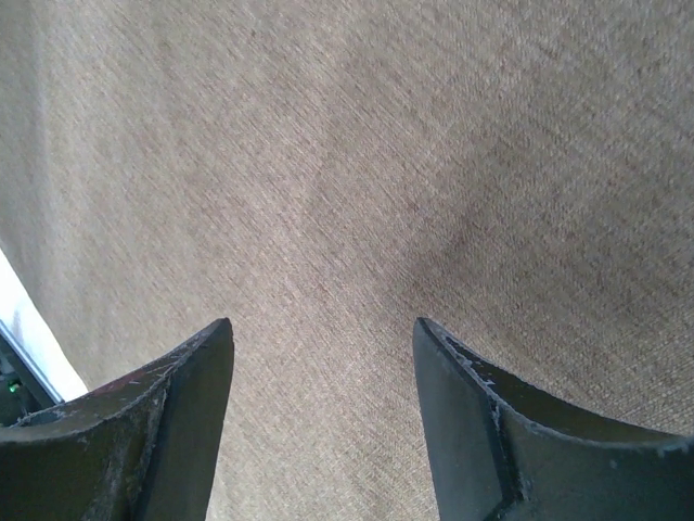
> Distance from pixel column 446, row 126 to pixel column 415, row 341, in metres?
0.068 m
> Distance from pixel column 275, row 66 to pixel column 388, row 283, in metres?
0.095 m
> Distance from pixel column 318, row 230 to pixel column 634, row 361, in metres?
0.116 m
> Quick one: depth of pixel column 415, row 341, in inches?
5.7 in
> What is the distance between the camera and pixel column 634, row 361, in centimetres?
13.2 cm
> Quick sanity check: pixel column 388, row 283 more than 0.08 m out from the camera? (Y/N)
Y
